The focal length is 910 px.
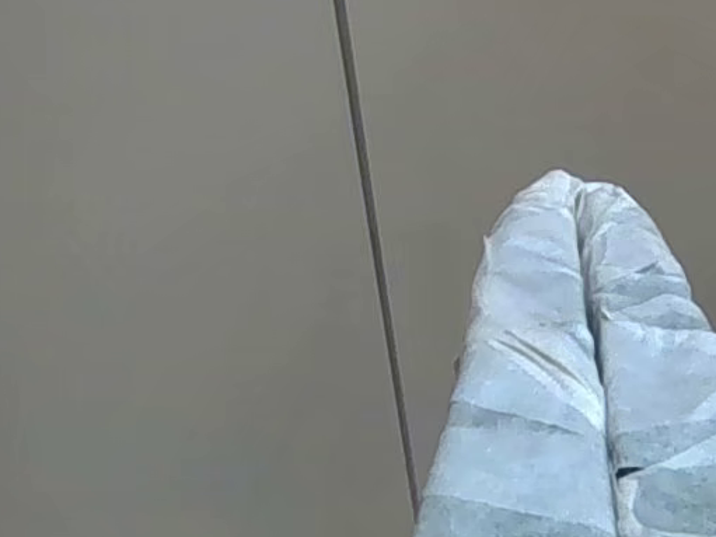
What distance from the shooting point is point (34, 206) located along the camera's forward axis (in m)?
0.550

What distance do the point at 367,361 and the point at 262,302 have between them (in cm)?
9.4

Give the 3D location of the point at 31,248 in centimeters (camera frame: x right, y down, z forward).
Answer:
(-19.1, -1.2, 57.4)

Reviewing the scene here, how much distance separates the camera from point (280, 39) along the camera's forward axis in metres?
0.467

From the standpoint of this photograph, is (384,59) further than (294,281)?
No

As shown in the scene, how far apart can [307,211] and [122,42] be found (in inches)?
5.56

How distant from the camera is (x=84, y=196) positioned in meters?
0.545

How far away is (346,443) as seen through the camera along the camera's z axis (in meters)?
0.732

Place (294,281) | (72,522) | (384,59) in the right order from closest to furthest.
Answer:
(384,59), (294,281), (72,522)

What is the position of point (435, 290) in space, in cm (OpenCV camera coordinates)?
(5.2, 1.5, 60.7)

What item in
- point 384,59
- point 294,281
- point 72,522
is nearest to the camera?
point 384,59

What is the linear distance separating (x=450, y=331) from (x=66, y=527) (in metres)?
0.397

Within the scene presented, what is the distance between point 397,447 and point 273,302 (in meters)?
0.198

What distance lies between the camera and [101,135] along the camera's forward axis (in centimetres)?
51.3

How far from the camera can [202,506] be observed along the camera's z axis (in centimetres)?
79.4

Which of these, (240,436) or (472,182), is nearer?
(472,182)

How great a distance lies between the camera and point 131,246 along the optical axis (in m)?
0.572

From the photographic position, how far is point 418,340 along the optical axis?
64.4 cm

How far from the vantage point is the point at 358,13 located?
0.456m

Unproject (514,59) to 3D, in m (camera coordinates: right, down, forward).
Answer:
(0.083, -0.110, 0.471)

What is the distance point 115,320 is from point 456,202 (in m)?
0.238

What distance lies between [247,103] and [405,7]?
0.332 ft

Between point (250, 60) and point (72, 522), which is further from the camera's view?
point (72, 522)
